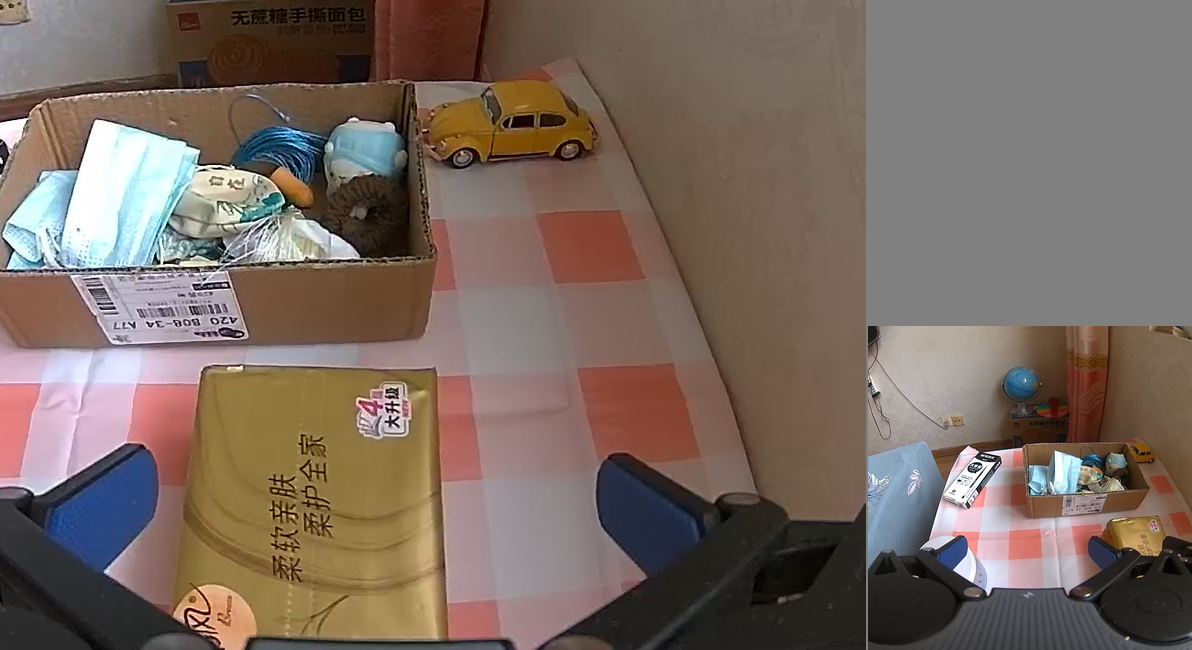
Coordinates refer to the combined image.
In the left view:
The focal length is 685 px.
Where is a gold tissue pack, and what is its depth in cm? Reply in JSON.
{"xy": [317, 494], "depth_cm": 23.3}
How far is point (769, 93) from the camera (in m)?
0.282
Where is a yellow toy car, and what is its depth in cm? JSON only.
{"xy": [514, 122], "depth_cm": 42.2}
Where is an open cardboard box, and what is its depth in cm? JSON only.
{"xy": [221, 302], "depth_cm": 31.0}
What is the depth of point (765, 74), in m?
0.285
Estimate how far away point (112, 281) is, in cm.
29.4
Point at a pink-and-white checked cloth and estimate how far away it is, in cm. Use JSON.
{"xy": [597, 256], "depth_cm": 38.7}
